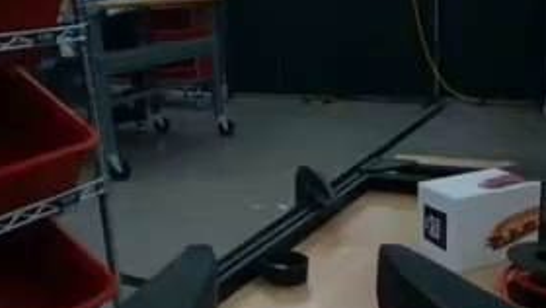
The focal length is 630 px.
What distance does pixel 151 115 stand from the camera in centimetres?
469.0

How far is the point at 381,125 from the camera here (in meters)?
4.060

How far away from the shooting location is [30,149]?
1308 mm

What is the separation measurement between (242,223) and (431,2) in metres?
2.526

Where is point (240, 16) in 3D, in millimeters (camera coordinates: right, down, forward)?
(-261, -1095, 5057)

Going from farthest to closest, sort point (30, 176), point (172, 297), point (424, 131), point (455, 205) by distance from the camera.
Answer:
1. point (424, 131)
2. point (30, 176)
3. point (455, 205)
4. point (172, 297)

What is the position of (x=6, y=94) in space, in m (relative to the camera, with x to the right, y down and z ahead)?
(-0.585, -0.130, 1.364)

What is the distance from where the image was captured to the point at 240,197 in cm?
295.1

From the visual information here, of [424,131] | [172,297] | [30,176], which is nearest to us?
[172,297]

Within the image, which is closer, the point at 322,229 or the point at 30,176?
the point at 322,229

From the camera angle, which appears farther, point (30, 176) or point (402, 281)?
point (30, 176)

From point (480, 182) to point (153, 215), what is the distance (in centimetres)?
237.4

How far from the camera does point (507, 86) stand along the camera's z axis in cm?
428.4

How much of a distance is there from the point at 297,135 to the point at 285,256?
3.450 m

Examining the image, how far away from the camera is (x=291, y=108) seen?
4.892 m

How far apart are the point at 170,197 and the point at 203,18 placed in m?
1.673

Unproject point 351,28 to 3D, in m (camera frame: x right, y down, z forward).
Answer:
(0.575, -0.922, 4.683)

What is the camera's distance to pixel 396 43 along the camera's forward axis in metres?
4.563

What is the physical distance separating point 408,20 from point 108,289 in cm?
361.7

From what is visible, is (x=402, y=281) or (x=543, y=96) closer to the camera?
(x=402, y=281)

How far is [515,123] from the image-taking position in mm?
3620

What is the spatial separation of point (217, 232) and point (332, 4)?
2660mm

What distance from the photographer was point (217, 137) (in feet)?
13.649
